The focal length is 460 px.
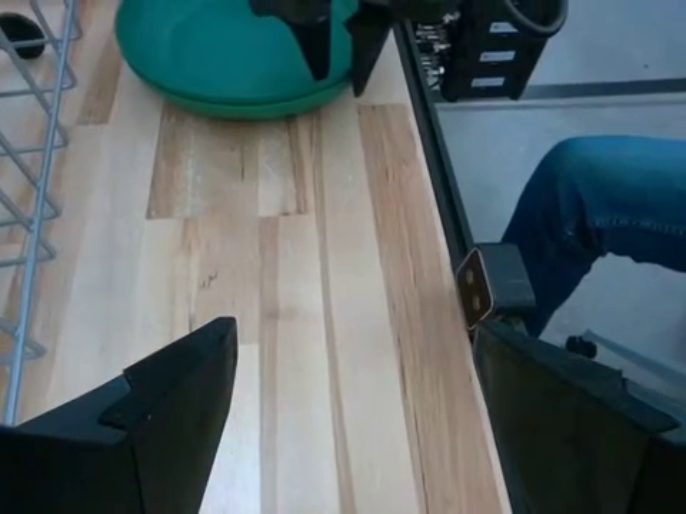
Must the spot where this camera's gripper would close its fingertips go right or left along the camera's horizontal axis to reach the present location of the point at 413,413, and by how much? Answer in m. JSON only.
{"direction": "right", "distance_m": 0.040}

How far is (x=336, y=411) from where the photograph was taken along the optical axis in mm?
284

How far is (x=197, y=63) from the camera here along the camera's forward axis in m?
0.434

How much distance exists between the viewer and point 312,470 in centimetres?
26.5

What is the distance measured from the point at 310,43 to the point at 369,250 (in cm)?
17.5

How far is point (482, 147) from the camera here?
1.549 m

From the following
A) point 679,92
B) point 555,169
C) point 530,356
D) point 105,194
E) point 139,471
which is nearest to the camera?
point 139,471

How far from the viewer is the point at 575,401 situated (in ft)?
0.240

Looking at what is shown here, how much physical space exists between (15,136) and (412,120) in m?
0.350

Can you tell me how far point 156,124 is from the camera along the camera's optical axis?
40.2 centimetres

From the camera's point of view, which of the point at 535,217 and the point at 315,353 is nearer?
the point at 315,353

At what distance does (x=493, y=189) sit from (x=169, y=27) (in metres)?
1.188

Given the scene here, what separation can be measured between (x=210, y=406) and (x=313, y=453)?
0.669ft

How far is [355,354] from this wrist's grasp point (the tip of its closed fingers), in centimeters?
19.8

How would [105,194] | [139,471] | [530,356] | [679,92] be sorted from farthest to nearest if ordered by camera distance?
[679,92] > [105,194] > [530,356] > [139,471]

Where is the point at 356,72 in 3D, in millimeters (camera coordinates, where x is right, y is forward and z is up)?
(10, 367, 146)

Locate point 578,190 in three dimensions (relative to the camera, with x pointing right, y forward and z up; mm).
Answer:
(291, 594, 82)

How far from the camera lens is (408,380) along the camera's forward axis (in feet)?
0.971

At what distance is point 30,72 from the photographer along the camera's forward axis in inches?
16.88

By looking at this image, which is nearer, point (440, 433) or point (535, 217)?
point (440, 433)

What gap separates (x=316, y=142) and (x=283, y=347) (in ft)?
0.612

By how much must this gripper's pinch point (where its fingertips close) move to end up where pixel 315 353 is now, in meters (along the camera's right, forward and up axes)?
(-0.022, 0.192, -0.043)

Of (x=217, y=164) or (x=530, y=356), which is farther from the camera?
(x=217, y=164)

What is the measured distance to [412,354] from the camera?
30.5cm

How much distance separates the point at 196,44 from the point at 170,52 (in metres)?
0.026

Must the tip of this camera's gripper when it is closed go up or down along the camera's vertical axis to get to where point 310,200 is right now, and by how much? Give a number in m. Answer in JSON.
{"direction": "up", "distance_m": 0.065}

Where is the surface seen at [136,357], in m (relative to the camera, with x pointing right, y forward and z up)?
(-0.135, 0.294, -0.066)
